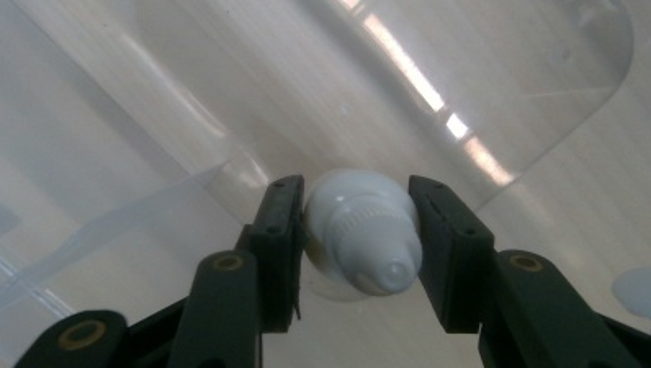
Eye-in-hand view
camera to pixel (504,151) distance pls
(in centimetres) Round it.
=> 16 centimetres.
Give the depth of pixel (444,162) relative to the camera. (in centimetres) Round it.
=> 16 centimetres.
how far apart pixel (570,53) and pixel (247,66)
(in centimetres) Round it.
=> 14 centimetres.
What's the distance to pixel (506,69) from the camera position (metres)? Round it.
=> 0.15 metres.
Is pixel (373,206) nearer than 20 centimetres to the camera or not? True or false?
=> True.
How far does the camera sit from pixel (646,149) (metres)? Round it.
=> 0.16 metres.
